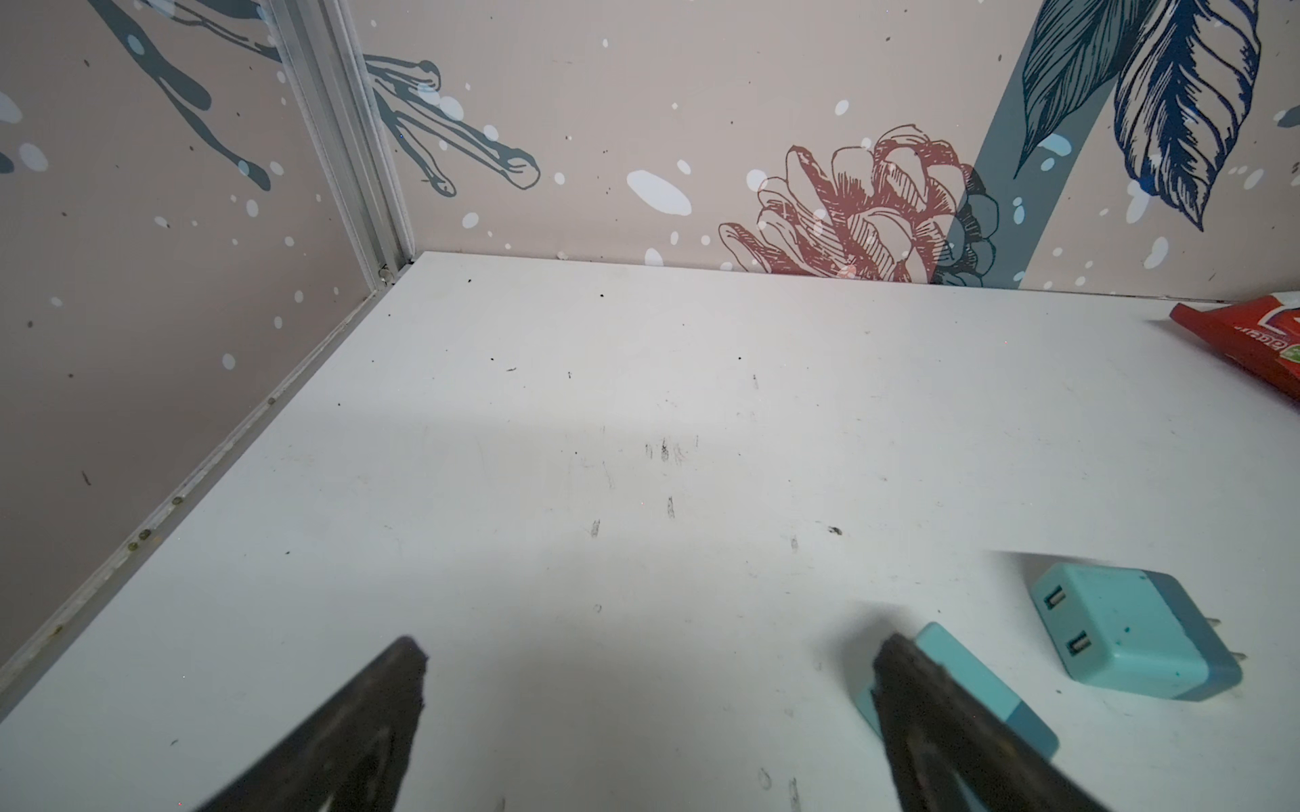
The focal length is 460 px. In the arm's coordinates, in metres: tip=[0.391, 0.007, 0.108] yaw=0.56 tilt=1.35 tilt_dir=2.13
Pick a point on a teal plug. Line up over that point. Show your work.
Teal plug: at (1135, 641)
Spot straight below the gripper: (634, 790)
Gap right in the picture ≈ 0.188 m
Gap up in the picture ≈ 0.036 m
Picture right, in the arm's axes = (cos(yaw), sin(yaw)) = (cos(0.56), sin(0.56)) = (0.847, 0.531)
Picture up, in the arm's axes = (-sin(yaw), cos(yaw)) = (-0.531, 0.847)
Move = gap right * picture right + gap up * picture up = 0.188 * (0.847, 0.531) + 0.036 * (-0.531, 0.847) = (0.140, 0.130) m
Goal = tip + move = (0.391, 0.007) + (0.140, 0.130) = (0.531, 0.137) m
Distance to move = sqrt(0.140^2 + 0.130^2) = 0.191 m
Already lined up (within 0.02 m)? 0.191 >= 0.02, so no
